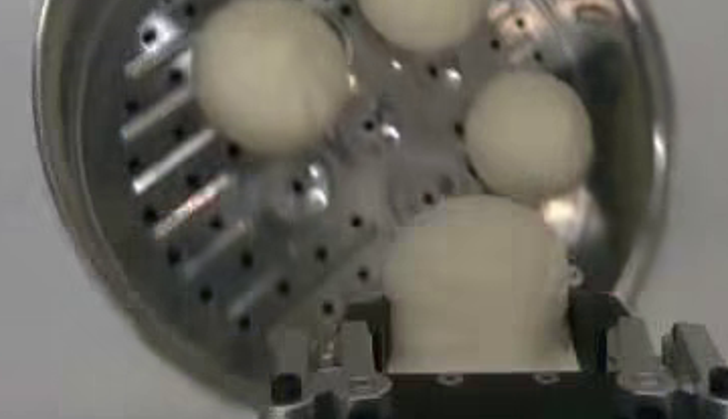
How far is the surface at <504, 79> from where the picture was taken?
Maybe 363mm.
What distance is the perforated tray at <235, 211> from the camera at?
The perforated tray at <235, 211> sits about 339mm away.
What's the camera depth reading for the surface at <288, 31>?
It's about 311mm away.
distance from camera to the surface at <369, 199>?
About 358mm from the camera.
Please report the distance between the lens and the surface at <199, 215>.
Depth: 334mm.
